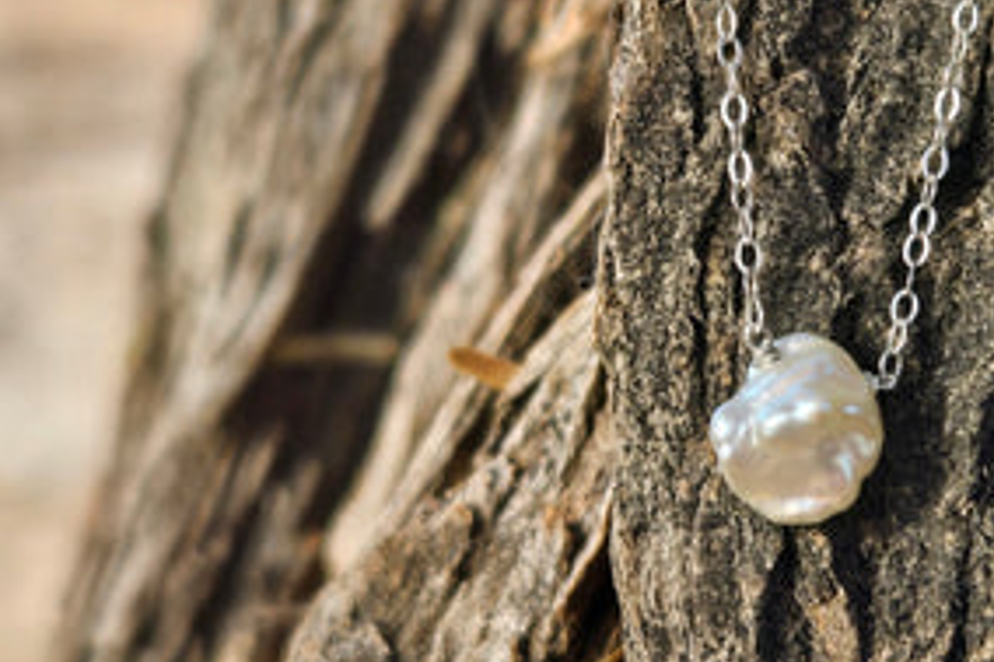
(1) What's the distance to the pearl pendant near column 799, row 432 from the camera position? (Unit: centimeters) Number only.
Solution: 16.8
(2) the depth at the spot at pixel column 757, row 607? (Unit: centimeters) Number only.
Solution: 17.0
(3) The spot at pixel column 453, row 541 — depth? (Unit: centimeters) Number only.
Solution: 17.7
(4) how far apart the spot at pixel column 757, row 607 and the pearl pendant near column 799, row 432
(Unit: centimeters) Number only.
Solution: 1.2
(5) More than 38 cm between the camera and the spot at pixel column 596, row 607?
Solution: no
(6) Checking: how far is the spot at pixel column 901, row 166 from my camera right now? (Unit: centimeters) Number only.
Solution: 17.1
